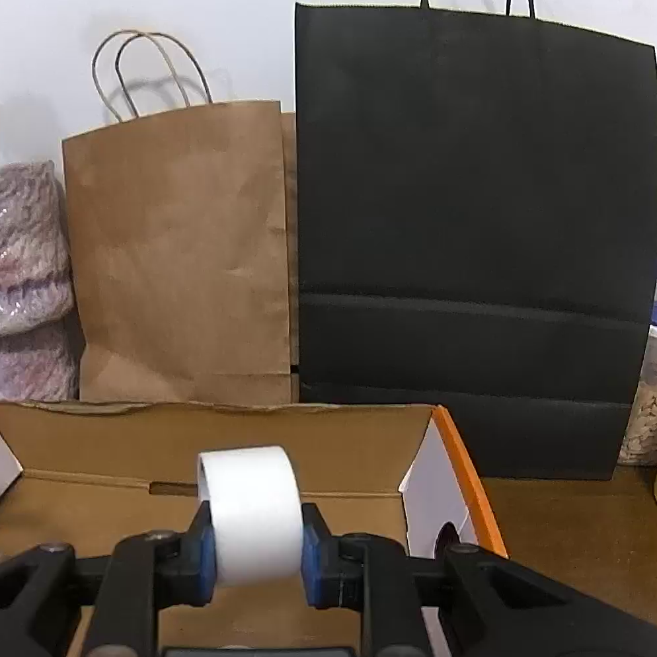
[request] To drag the black bag at (480, 160) toward the centre of the photo, which way should it be pulled, left or right?
[reply] left
[request] If the brown bag at (175, 199) gets towed away from the middle of the image, which side goes first, left or right?
[reply] left
[request] Where should a robot be, right or left of the brown bag at (175, 199), to pull it away from the side edge of the picture it's nearest?
[reply] right
